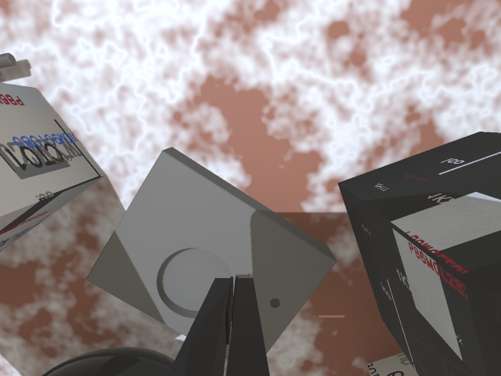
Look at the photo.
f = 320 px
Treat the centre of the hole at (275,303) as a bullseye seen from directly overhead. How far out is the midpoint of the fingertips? 2.5 cm.
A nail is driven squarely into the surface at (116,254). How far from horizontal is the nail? 90°.
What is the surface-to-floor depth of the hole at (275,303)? 0.6 cm.
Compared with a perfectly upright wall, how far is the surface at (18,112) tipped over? 0°.
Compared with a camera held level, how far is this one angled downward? 78°.
